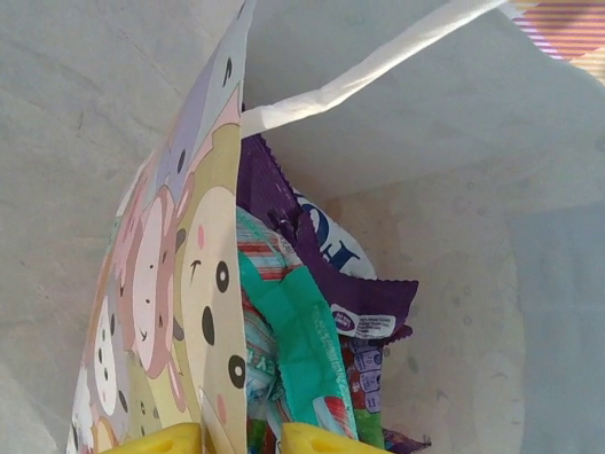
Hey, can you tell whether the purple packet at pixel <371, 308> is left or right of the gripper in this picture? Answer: Right
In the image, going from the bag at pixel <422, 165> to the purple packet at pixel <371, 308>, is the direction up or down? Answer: Down
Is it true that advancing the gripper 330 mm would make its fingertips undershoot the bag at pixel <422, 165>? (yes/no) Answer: No
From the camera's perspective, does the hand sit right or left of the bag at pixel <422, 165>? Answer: Left
